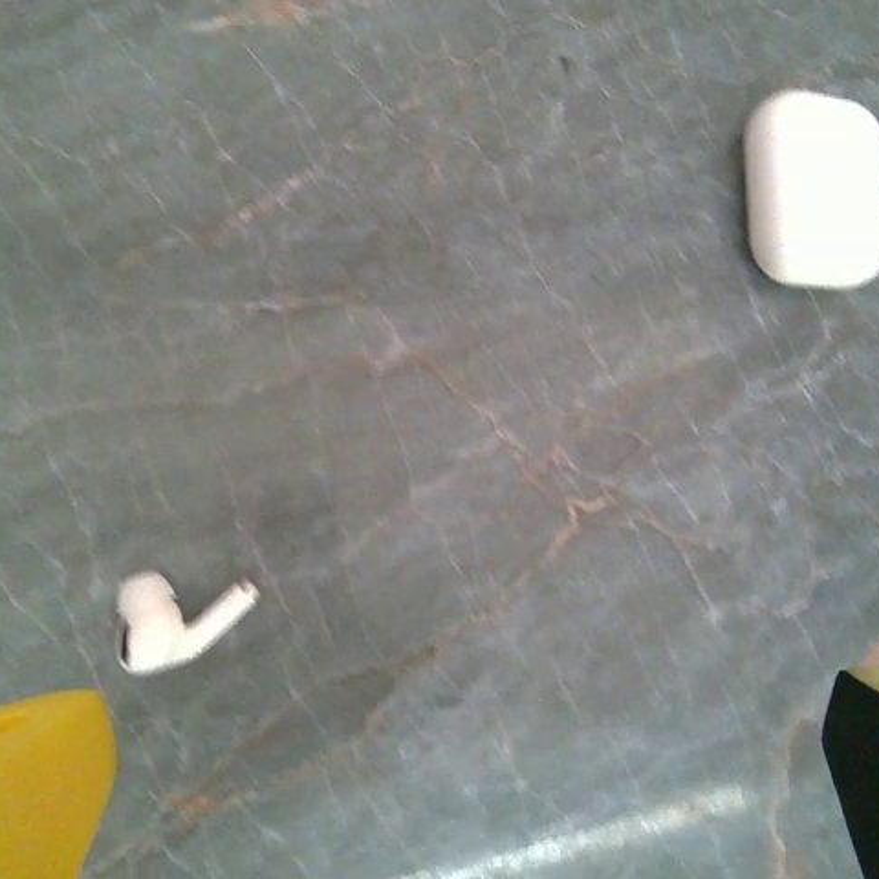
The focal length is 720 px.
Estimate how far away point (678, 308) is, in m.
0.218
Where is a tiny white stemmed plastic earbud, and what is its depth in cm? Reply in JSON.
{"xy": [173, 623], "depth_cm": 16.9}
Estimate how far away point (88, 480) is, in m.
0.175
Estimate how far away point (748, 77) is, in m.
0.234
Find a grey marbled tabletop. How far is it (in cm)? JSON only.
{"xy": [484, 367], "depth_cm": 20.2}
